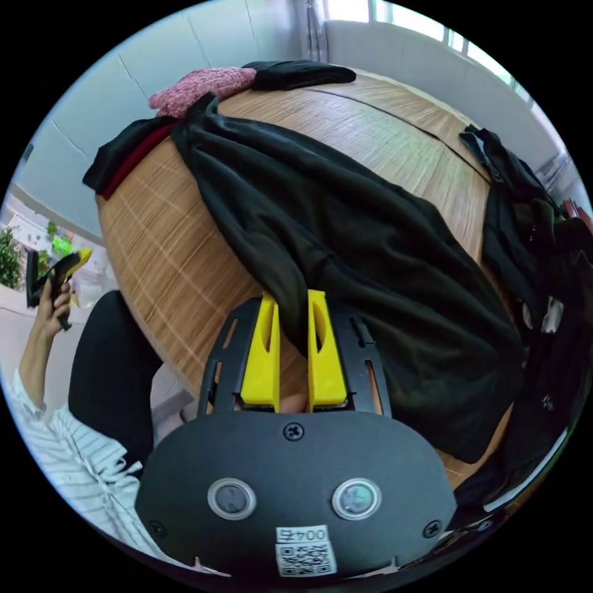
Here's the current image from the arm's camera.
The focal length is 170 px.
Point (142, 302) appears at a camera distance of 10.4 inches.
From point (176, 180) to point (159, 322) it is 12.7 inches.
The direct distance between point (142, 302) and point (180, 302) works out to 4.4 inches.
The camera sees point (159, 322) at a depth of 10.0 inches.
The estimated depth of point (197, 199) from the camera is 10.6 inches.
